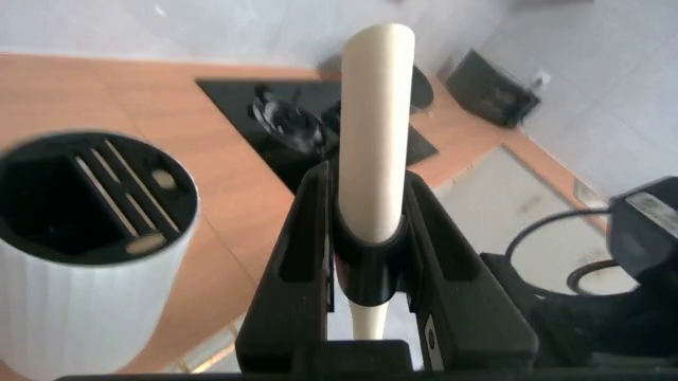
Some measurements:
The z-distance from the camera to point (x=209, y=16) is 0.77 m.
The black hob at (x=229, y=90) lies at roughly 0.81 m from the camera.
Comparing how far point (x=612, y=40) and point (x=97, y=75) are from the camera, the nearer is point (x=97, y=75).
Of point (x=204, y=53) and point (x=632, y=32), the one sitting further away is point (x=632, y=32).
